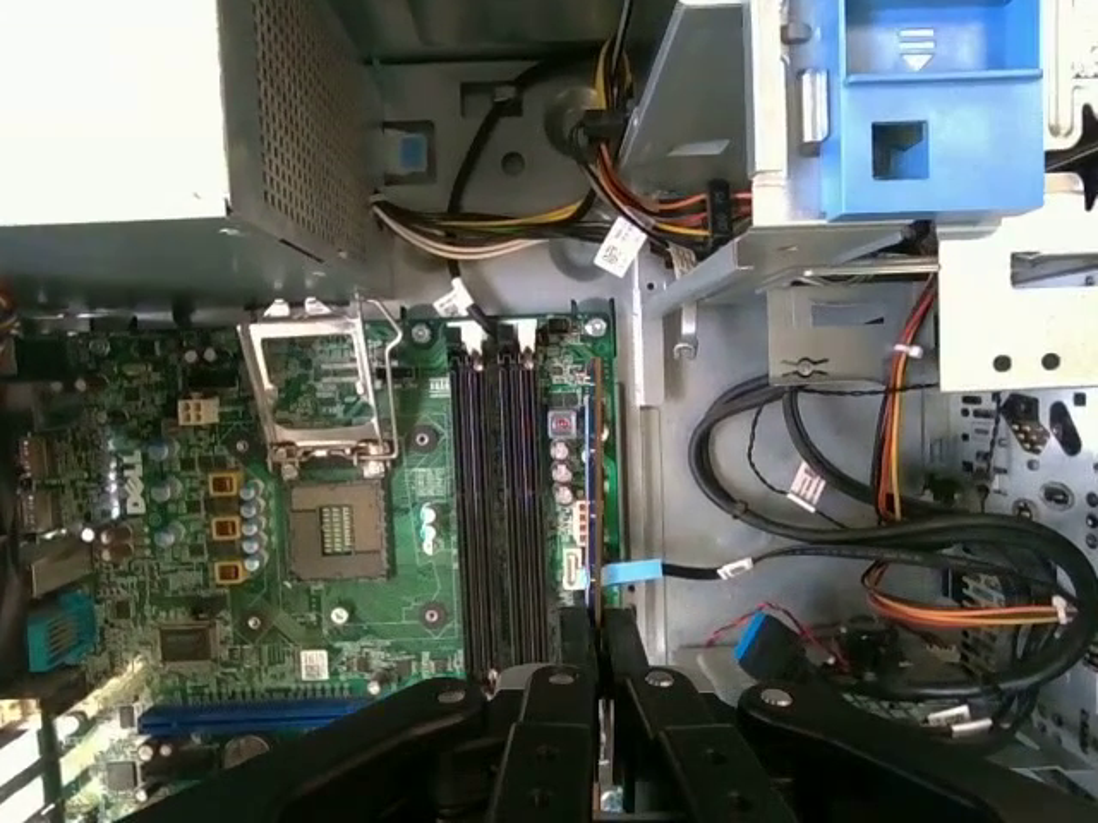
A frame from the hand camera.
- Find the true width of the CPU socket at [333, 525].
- 39 mm
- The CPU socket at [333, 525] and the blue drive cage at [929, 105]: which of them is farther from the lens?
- the CPU socket
